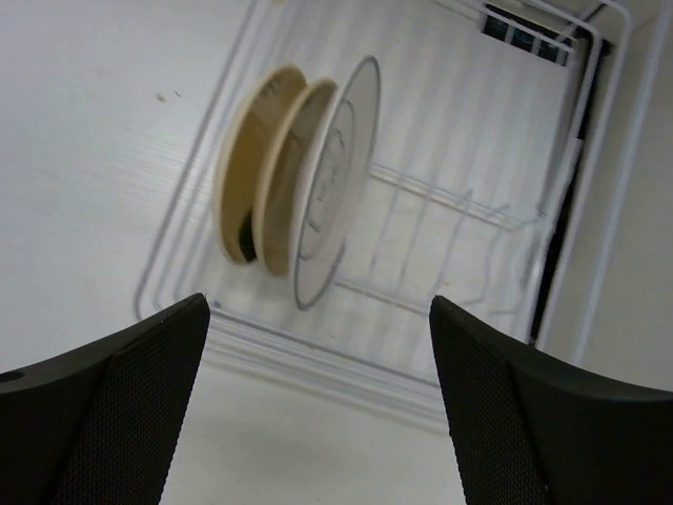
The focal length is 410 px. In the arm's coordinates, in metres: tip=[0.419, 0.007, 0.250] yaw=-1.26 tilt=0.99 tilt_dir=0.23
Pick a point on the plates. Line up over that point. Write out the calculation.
Plates: at (334, 200)
Spot straight below the gripper: (305, 302)
Offset right in the image ≈ 0.024 m
Offset up in the image ≈ 0.079 m
Image right, in the arm's axes = (cos(yaw), sin(yaw)) = (cos(-1.26), sin(-1.26)) = (0.306, -0.952)
Image up, in the arm's axes = (-sin(yaw), cos(yaw)) = (0.952, 0.306)
Move = offset right * image right + offset up * image up = 0.024 * (0.306, -0.952) + 0.079 * (0.952, 0.306) = (0.083, 0.001) m
Target = tip + move = (0.419, 0.007) + (0.083, 0.001) = (0.502, 0.008) m
Length of the move = sqrt(0.083^2 + 0.001^2) = 0.083 m
Lined up already (within 0.02 m)? 0.083 >= 0.02, so no
